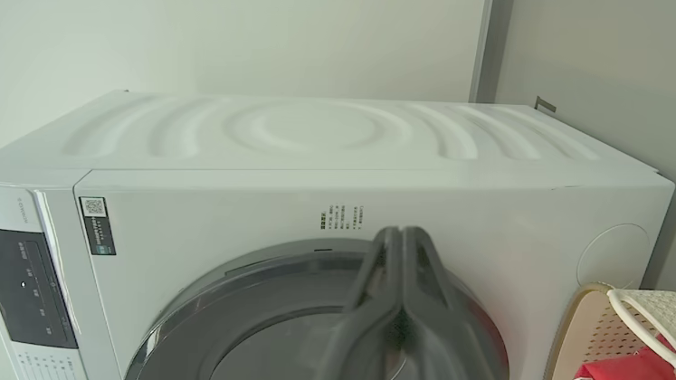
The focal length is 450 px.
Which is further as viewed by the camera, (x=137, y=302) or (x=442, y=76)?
(x=442, y=76)

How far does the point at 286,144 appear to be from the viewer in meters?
0.588

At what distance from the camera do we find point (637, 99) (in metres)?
0.543

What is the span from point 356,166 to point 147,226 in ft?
0.759

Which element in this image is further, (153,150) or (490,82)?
(490,82)

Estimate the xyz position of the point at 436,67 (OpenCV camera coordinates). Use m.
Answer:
(0.228, -0.282, 1.032)

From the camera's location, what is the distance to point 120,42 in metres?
1.016

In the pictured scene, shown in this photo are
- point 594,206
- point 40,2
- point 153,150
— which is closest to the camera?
point 594,206

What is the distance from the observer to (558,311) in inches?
20.07

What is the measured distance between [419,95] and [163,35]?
0.569 metres

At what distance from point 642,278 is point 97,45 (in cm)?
110.2

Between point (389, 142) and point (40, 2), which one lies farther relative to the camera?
point (40, 2)

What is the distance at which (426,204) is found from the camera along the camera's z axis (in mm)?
468

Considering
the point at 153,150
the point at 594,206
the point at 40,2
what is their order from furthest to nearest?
the point at 40,2, the point at 153,150, the point at 594,206

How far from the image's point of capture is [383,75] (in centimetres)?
104.3

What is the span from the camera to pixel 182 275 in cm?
50.2

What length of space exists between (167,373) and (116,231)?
16.2cm

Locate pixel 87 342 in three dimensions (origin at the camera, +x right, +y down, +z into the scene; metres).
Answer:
(-0.293, 0.179, 0.530)

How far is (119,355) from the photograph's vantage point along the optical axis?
53.6cm

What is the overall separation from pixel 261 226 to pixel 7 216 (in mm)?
254

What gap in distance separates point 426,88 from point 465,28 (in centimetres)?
15.2

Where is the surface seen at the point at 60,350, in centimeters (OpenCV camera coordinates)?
(-33.1, 19.2, 54.0)

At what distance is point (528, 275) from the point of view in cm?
49.3
